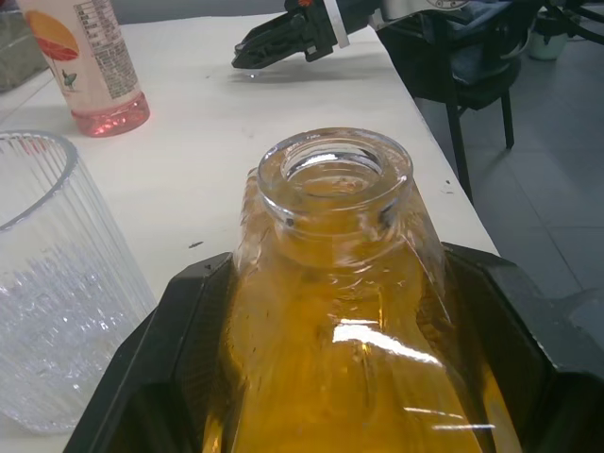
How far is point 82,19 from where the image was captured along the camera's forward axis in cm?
26.2

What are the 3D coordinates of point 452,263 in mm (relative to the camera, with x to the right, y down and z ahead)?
(33, 8, 81)

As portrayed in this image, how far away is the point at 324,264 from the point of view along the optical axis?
7.7 centimetres

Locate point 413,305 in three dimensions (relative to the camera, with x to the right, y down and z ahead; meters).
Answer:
(0.022, 0.016, 0.074)

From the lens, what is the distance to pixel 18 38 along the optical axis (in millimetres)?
411

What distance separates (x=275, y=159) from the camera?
9.2 centimetres

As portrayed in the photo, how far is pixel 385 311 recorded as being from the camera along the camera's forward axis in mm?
72

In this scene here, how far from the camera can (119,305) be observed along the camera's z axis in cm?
12.9

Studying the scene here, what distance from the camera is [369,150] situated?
0.309 feet

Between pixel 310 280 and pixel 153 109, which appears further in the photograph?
pixel 153 109

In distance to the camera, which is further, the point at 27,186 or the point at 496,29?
the point at 496,29

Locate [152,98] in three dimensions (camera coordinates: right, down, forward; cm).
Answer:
(-14.7, -12.5, 36.4)

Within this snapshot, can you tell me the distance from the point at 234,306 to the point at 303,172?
37mm

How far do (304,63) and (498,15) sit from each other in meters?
0.862

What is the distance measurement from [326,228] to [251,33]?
346 millimetres

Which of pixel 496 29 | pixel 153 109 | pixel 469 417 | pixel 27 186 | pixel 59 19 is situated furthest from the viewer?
pixel 496 29

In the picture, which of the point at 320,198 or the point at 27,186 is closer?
the point at 320,198

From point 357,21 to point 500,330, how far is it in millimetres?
344

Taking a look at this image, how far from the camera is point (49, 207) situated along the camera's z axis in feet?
0.313

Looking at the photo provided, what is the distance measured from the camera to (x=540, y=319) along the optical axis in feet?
0.197

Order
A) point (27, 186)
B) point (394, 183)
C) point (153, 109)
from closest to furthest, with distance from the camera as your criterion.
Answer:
point (394, 183) < point (27, 186) < point (153, 109)

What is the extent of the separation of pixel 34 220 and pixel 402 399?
0.310 ft

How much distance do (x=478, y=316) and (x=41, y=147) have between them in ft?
0.454
